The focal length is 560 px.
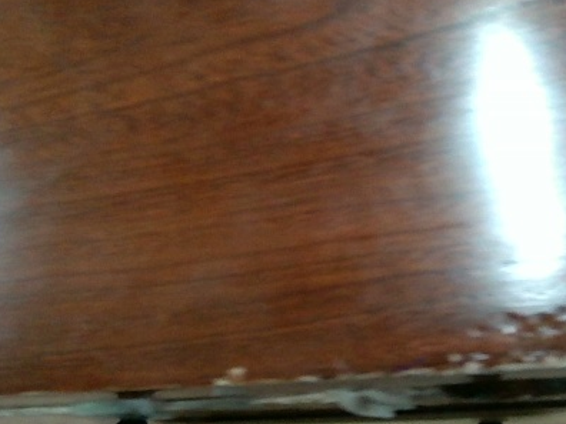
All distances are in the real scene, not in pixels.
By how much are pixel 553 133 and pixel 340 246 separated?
52 millimetres

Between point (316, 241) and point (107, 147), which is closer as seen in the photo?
point (316, 241)

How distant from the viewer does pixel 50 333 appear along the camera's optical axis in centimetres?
12.8

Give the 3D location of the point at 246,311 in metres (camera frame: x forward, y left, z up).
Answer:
(0.116, 0.007, -0.021)

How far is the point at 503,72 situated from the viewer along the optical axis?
12.3cm

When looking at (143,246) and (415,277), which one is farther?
(143,246)

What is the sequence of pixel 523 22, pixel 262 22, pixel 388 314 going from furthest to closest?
1. pixel 262 22
2. pixel 523 22
3. pixel 388 314

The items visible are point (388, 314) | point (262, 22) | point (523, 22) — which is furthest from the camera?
point (262, 22)

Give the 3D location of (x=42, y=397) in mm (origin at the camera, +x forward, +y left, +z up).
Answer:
(122, 51, -40)

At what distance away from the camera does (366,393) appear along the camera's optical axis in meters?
0.112

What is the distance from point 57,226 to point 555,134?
11.7 cm

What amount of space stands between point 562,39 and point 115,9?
123 millimetres

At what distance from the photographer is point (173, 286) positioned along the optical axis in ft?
0.406

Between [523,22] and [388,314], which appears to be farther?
[523,22]

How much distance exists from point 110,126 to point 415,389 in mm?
100

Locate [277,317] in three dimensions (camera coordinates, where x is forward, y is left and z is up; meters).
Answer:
(0.114, 0.001, -0.022)

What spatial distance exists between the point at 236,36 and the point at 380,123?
4.9 centimetres

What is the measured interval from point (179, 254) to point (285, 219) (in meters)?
0.025

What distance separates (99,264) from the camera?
0.433 feet

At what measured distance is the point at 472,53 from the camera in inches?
5.03

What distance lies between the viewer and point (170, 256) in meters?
0.127

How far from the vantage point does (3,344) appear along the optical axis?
13.0 centimetres

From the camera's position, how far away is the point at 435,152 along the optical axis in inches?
4.71
